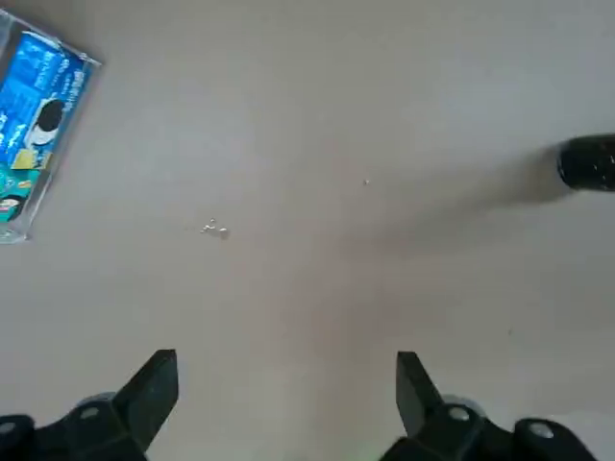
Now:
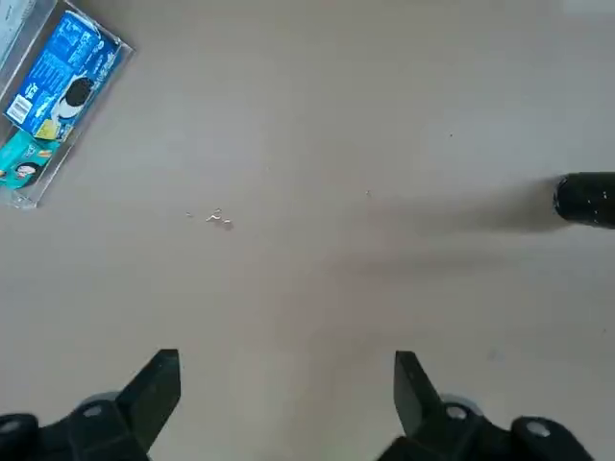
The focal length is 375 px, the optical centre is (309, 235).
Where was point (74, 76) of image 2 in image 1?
[43, 100]
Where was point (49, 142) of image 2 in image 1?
[28, 172]
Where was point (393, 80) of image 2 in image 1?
[377, 62]
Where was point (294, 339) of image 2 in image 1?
[306, 341]
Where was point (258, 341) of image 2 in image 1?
[269, 347]
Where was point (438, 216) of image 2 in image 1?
[439, 199]
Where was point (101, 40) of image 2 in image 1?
[65, 58]
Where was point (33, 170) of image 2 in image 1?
[16, 202]
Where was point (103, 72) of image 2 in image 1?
[73, 91]
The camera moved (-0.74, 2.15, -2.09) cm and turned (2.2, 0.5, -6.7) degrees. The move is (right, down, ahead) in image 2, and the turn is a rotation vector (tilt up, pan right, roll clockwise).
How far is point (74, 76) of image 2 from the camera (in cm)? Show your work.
In image 1: (43, 100)
Lens distortion: small
Corrected for the turn = (43, 100) rotated by (-2.2, -0.5, 6.7) degrees = (59, 85)
Parallax in x = 59 − 74 = -15 px
Pixels from centre = 59 − 309 = -250 px
Depth = (focal length × move right − pixels from centre × move ahead) ÷ parallax = (375 × (-0.74) − (-250) × (-2.09)) ÷ (-15) = (-277.5 − 522.5) ÷ (-15) = -800 ÷ (-15) = 53.3 cm
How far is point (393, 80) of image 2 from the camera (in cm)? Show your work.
In image 1: (377, 62)
Lens distortion: small
Corrected for the turn = (377, 62) rotated by (-2.2, -0.5, 6.7) degrees = (391, 88)
Parallax in y = 88 − 80 = 8 px, too small to triangulate
Estimated depth ≈ 59.7 cm
